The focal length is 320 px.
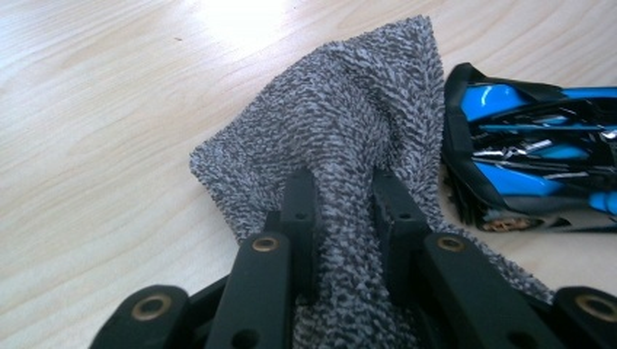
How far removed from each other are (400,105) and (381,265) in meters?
0.05

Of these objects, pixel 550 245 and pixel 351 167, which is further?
pixel 550 245

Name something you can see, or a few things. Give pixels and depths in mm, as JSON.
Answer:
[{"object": "grey terry cloth", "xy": [342, 137], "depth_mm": 93}]

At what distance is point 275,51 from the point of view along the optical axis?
0.619ft

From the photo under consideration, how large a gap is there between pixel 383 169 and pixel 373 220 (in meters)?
0.02

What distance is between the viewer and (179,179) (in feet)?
0.50

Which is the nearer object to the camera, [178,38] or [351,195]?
[351,195]

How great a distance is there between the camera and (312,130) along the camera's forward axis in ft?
0.32

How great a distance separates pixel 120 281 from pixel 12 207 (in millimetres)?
67

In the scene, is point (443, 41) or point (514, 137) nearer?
point (514, 137)

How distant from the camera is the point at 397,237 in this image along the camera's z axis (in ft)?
0.24

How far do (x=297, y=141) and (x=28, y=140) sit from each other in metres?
0.15

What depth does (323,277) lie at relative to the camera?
7.9 centimetres

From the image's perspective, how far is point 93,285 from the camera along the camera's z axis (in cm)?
13.2

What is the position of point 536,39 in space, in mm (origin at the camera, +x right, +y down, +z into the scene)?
(140, -83, 193)

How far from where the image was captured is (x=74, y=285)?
13.2cm

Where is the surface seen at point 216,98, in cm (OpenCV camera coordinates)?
(-5.1, -4.2, 17.4)

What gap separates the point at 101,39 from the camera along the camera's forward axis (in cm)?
19.2
